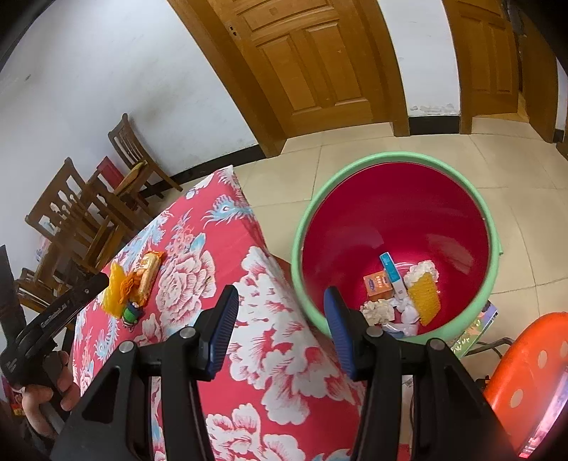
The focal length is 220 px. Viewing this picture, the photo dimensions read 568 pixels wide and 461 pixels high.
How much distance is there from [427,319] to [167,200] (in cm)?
213.5

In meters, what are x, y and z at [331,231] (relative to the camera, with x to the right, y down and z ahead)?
(0.073, -0.005, 0.318)

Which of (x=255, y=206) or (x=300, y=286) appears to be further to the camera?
(x=255, y=206)

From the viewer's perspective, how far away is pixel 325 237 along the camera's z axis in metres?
0.31

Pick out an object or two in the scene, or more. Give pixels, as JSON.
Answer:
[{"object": "tiled floor", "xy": [355, 156]}]

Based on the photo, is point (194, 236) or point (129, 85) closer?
point (194, 236)

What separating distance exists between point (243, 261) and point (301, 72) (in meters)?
1.36

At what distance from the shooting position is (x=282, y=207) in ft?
3.72

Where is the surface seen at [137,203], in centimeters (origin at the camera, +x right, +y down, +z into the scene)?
(-114.8, -25.1, 144.2)

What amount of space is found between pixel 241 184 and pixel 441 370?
148.3 centimetres

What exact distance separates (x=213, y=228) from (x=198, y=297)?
0.11m

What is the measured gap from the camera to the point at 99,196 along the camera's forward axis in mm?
1115

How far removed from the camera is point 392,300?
14.53 inches

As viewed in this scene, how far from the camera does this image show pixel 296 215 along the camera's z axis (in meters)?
1.06

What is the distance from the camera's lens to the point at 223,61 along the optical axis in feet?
3.05

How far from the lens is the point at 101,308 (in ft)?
1.07

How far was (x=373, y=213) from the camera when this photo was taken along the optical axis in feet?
1.08

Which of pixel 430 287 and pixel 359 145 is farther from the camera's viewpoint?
pixel 359 145
